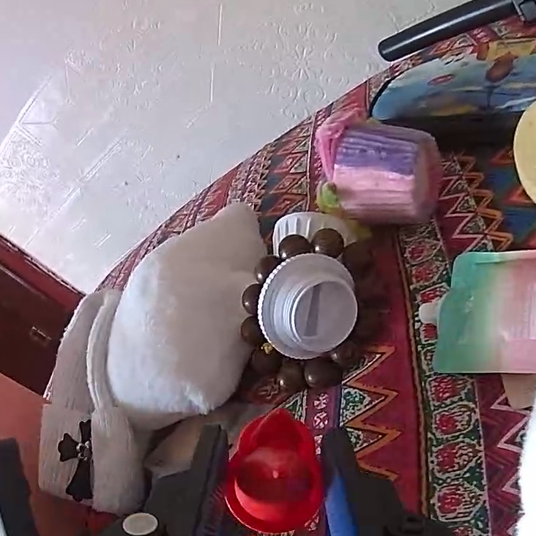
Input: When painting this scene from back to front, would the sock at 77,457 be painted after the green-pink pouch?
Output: No
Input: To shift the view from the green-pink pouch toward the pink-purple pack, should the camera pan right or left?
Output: Left
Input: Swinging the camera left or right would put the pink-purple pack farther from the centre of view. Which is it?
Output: Left
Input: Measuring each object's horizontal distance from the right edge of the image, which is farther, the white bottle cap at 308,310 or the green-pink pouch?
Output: The white bottle cap
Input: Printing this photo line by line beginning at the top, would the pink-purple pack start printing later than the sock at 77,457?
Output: No
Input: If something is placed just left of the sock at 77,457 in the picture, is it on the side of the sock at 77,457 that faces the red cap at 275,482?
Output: No
